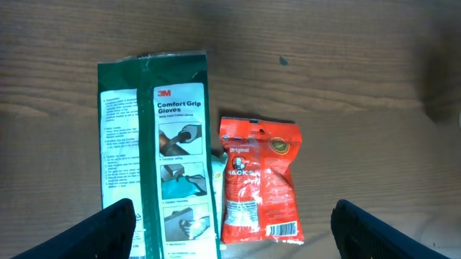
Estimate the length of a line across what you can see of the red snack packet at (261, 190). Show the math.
Real size: about 15.3 cm
Edge pixels: (260, 120), (262, 239)
Size in pixels = sqrt((262 - 260)^2 + (239 - 120)^2) = 119 px
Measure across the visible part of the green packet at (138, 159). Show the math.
Real size: about 13.1 cm
Edge pixels: (100, 162), (210, 154)
Size in pixels = sqrt((210 - 100)^2 + (162 - 154)^2) = 110 px
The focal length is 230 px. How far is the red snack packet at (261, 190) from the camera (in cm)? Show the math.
Depth = focal length * real size / size in pixels = 230 * 15.3 / 119 = 29.6 cm
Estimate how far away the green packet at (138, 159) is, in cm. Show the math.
Depth = focal length * real size / size in pixels = 230 * 13.1 / 110 = 27.4 cm
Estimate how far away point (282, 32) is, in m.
0.356
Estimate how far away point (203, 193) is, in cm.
26.7
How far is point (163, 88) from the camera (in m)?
0.281
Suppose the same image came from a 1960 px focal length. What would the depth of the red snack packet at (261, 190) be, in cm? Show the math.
Depth = focal length * real size / size in pixels = 1960 * 15.3 / 119 = 252.0 cm
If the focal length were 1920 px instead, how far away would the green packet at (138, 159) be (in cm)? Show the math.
Depth = focal length * real size / size in pixels = 1920 * 13.1 / 110 = 228.7 cm
